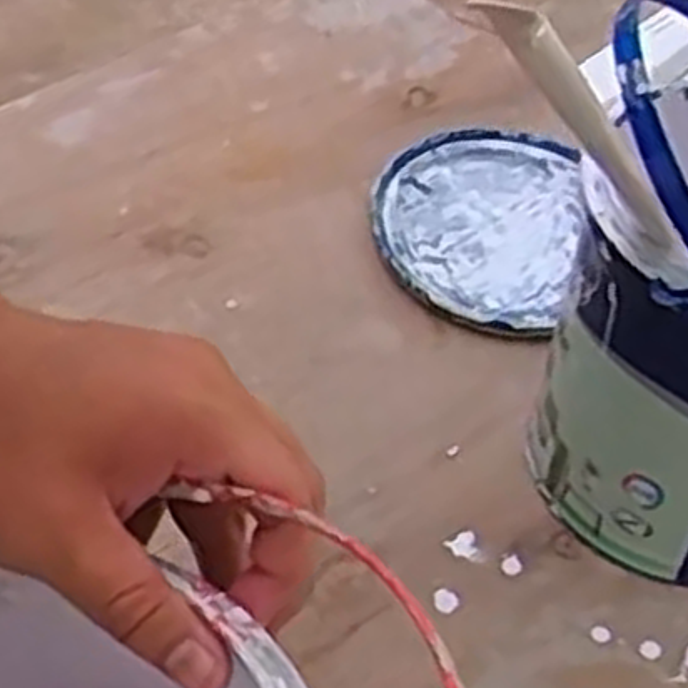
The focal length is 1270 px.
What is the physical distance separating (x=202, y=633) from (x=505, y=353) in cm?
37.9

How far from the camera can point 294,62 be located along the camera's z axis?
80.5cm

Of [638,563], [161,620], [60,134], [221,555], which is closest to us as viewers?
[161,620]

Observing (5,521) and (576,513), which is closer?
(5,521)

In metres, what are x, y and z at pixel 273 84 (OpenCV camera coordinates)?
(-0.043, -0.159, 0.788)

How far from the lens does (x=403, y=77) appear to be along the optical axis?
0.81m

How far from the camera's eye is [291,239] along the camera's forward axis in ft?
2.30

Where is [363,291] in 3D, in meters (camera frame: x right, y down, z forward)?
(0.010, -0.028, 0.677)

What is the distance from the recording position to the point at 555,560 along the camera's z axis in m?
0.57

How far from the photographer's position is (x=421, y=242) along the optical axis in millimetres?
701

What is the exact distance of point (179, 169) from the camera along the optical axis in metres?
0.73

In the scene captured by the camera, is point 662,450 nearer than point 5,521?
No

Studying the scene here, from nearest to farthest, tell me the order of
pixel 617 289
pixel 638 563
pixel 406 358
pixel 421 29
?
1. pixel 617 289
2. pixel 638 563
3. pixel 406 358
4. pixel 421 29

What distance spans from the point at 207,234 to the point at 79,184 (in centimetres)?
7.6

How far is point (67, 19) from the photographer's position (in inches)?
62.22

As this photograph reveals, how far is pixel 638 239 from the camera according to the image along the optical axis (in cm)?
46.5

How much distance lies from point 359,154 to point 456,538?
0.883 feet

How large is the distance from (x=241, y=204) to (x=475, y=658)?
0.30m

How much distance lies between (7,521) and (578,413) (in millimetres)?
310

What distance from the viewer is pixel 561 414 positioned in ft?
1.84

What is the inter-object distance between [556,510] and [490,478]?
3.5cm

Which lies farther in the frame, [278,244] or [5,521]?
[278,244]

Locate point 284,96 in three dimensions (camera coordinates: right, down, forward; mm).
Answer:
(-36, -150, 782)
